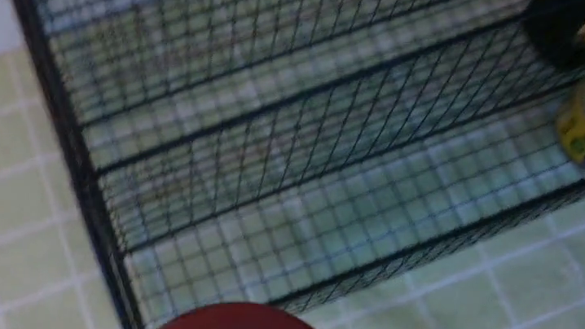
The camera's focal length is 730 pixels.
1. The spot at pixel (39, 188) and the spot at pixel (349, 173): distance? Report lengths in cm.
19.5 centimeters
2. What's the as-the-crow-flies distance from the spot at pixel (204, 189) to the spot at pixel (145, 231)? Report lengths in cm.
4.6 centimeters
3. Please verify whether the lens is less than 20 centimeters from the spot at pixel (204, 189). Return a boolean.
false
